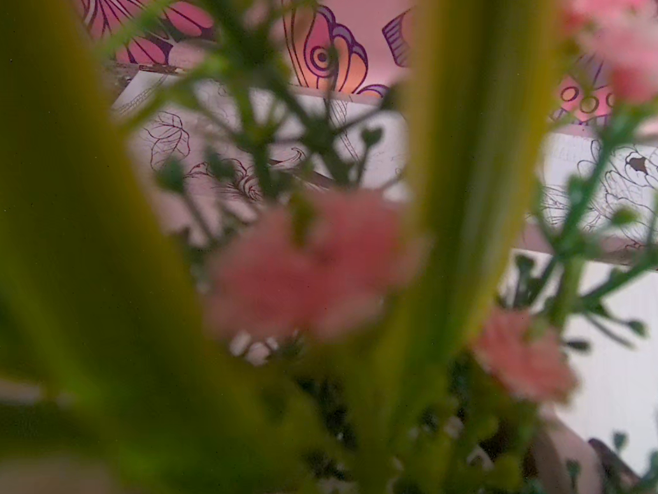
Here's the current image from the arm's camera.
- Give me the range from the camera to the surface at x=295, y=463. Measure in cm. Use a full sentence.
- The surface at x=295, y=463 has a depth from the camera of 8 cm.
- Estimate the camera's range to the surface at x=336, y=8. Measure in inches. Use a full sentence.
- From where the picture was taken, the surface at x=336, y=8 is about 13 in away.
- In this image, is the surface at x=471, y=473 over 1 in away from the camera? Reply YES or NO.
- YES.
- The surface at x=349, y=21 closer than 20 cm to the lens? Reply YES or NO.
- NO.
